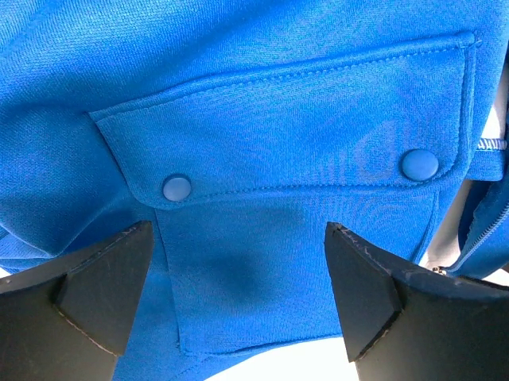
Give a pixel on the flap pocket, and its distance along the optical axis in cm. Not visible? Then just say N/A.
294,119, 14.3 cm
